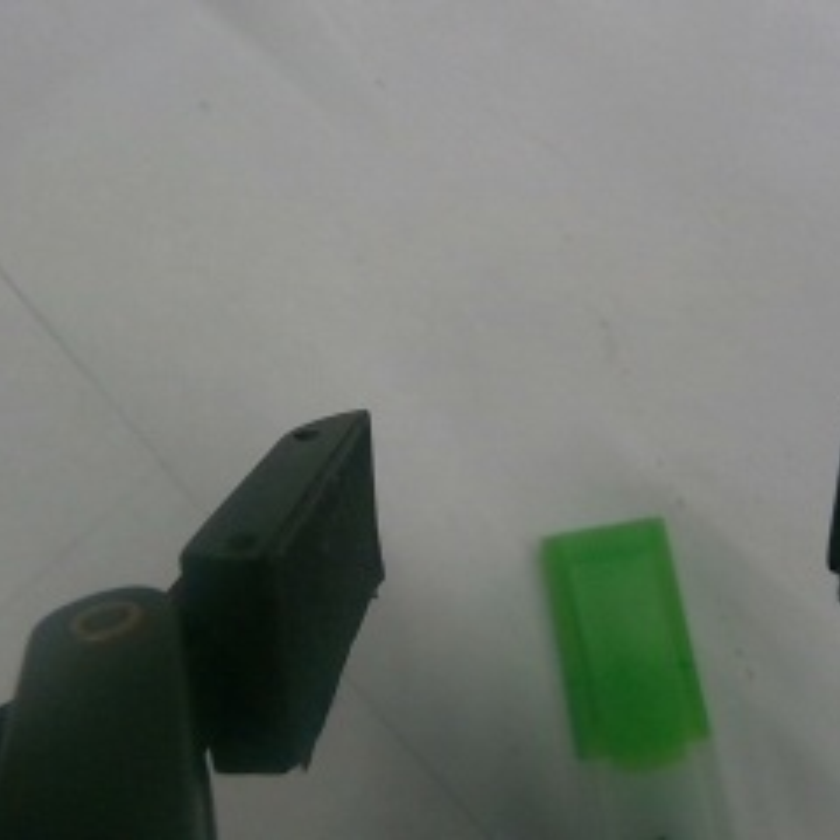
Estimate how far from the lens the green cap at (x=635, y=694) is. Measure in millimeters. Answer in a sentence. From the lens, the green cap at (x=635, y=694) is about 129 mm away.
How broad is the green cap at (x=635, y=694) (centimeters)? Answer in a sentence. The breadth of the green cap at (x=635, y=694) is about 2.3 cm.
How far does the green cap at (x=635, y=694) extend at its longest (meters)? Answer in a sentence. The longest measurement of the green cap at (x=635, y=694) is around 0.041 m.
